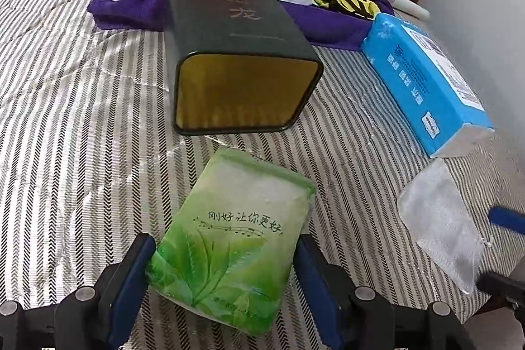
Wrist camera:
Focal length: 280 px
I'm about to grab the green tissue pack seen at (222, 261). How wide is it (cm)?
Probably around 5.1 cm.
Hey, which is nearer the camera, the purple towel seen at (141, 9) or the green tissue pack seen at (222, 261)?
The green tissue pack is closer.
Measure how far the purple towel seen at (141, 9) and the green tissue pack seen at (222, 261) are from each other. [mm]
Around 206 mm.
